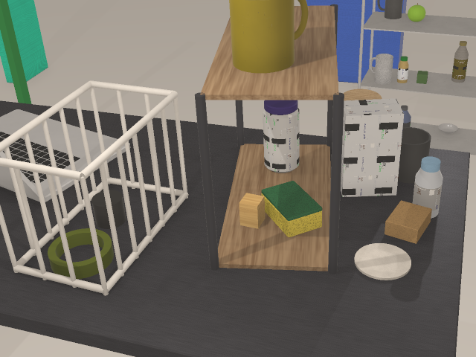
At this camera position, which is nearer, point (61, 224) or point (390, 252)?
point (61, 224)

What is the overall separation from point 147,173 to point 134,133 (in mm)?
308

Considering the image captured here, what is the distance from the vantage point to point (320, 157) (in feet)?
4.138

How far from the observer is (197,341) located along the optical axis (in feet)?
2.853

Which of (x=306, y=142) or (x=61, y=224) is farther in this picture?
(x=306, y=142)

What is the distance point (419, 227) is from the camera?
1.018 m

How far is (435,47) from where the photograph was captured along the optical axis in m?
3.886

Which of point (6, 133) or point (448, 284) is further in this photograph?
point (6, 133)

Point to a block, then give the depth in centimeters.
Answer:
(252, 210), 105.4 centimeters

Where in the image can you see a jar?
[281, 135]

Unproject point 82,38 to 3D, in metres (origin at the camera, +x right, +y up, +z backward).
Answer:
(-1.045, 0.945, -4.358)

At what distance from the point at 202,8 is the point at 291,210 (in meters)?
4.005

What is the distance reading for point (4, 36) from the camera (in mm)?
2650

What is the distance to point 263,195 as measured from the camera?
109.5cm

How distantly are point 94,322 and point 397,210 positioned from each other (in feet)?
1.669

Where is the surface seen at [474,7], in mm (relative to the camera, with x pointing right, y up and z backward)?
(1652, 1190, -4507)

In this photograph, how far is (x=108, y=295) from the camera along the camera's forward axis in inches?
37.66

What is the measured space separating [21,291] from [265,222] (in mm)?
399

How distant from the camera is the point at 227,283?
96.6 cm
